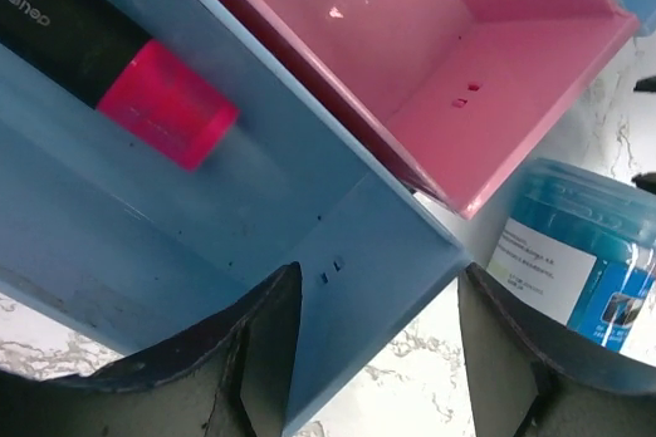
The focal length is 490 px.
Input: Would panning the wrist camera slightly right bring the light blue bin @ (128, 246) nearer the image centre?
A: no B: yes
Output: A
Input: Which side of the light blue bin @ (128, 246) do I nudge, left or right, so it ends up farther from the middle of the image?
A: left B: right
Output: B
